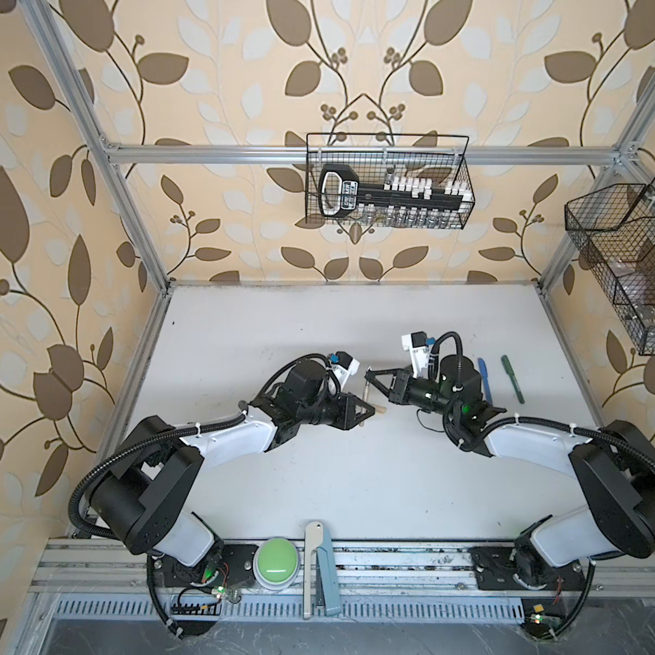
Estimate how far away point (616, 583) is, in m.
0.730
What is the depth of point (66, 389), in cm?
83.5
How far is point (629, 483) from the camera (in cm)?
45.1
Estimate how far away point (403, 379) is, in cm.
74.6
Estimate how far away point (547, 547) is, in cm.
62.1
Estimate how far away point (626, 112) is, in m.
0.869
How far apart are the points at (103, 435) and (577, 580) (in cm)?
104.7
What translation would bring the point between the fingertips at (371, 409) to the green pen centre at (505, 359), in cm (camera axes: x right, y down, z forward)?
36.9, -8.4, 20.9
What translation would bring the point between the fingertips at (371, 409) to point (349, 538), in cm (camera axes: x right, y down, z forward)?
-5.0, 24.5, -4.6
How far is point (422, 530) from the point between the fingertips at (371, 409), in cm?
25.8
